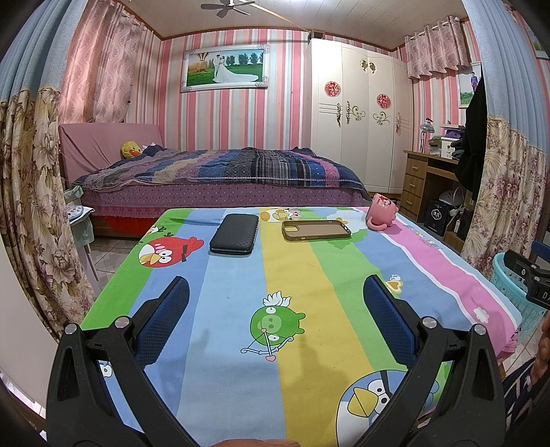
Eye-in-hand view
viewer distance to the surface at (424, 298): 9.9 inches
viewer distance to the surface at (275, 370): 6.7 inches
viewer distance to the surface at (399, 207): 91.8 inches
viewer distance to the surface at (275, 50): 98.4 inches
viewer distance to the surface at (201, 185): 46.4 inches
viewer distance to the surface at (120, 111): 70.0 inches
